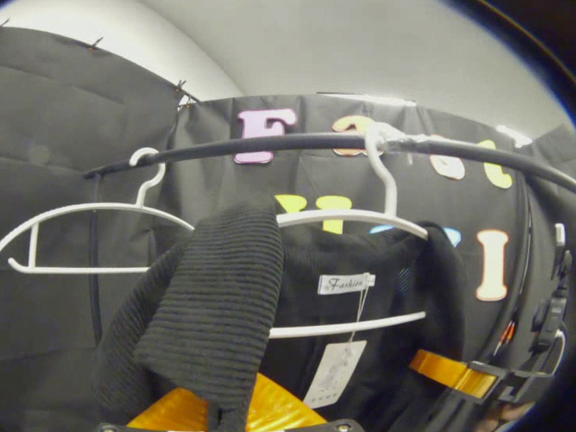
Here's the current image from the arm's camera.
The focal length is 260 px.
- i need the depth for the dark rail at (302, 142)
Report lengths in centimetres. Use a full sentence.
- The distance from the camera to the dark rail at (302, 142) is 23.8 centimetres.
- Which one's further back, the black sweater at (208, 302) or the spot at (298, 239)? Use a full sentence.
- Looking at the black sweater at (208, 302) and the spot at (298, 239), the one further back is the spot at (298, 239).
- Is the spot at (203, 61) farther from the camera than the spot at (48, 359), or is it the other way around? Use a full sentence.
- Between the spot at (203, 61) and the spot at (48, 359), the greater distance from the camera belongs to the spot at (203, 61).
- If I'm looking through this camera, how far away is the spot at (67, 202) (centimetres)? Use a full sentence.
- In this image, the depth of the spot at (67, 202) is roughly 62.6 centimetres.
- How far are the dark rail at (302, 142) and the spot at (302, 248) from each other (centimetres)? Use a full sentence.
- The distance of the dark rail at (302, 142) from the spot at (302, 248) is about 11.9 centimetres.
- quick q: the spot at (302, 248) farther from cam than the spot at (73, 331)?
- No.
